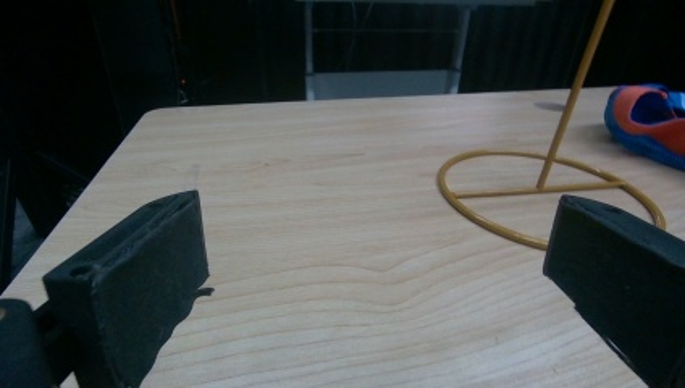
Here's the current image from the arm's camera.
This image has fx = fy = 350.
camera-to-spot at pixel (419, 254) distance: 8.4 inches
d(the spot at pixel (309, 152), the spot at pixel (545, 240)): 8.5 inches
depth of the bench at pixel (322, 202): 10.4 inches
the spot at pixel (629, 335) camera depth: 2.6 inches
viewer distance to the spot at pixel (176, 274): 3.0 inches
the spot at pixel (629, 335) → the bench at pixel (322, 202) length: 8.3 inches
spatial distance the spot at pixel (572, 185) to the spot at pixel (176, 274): 12.2 inches
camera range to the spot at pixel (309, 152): 13.7 inches
